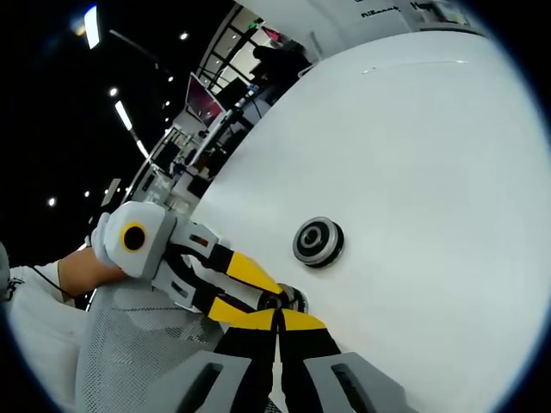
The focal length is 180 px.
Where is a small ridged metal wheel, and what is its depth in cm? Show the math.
Position in the image: (318, 243)
Endpoints: (305, 263), (332, 222)
Size in pixels = sqrt((332 - 305)^2 + (263 - 222)^2) = 49 px
True size ≈ 4.0 cm
Depth = focal length * true size / size in pixels = 180 * 4.0 / 49 = 14.7 cm
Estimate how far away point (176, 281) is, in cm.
15.1
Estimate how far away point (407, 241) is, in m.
0.107
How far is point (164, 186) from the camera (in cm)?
422.4
